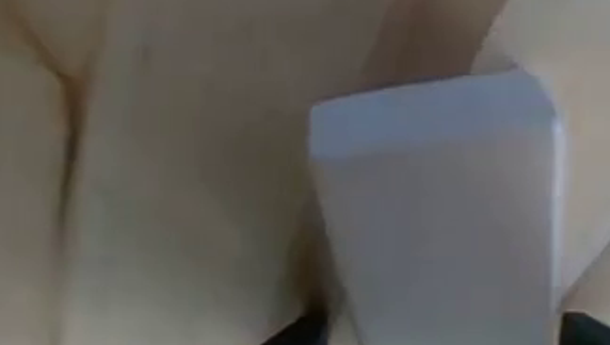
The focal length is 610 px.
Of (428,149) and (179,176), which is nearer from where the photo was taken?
(428,149)

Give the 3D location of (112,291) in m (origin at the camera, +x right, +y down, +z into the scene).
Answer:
(-0.036, 0.022, 0.118)

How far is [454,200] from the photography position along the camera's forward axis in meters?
0.078

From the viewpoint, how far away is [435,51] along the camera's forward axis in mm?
88

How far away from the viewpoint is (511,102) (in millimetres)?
74

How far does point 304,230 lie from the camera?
0.353 ft

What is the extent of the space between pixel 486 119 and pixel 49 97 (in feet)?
0.205

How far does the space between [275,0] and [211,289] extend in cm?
5.7

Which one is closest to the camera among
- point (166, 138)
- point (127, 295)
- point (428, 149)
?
point (428, 149)

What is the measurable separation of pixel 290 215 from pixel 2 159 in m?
0.045

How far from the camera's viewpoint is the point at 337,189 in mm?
78

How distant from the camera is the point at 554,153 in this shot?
0.240 feet

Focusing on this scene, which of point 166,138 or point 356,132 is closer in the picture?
point 356,132

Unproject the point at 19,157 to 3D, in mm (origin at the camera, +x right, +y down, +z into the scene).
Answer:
(-43, -2, 102)

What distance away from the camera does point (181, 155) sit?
10.0 cm

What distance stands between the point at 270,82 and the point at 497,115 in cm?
3.4

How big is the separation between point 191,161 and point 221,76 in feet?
0.052

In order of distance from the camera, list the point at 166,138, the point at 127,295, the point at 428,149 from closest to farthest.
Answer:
the point at 428,149 → the point at 166,138 → the point at 127,295

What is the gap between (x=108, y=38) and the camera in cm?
8.9

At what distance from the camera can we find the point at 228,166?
0.101m

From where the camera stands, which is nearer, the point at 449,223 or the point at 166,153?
the point at 449,223

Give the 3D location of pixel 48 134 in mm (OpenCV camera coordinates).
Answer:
(-38, -5, 99)

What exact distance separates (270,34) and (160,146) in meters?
0.026
